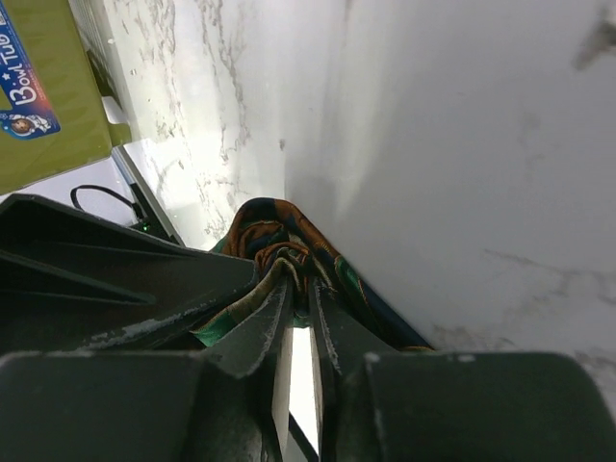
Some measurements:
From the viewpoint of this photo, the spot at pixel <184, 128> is 24cm away.
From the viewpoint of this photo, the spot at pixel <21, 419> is 3cm away.
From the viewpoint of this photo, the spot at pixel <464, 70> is 7cm away.
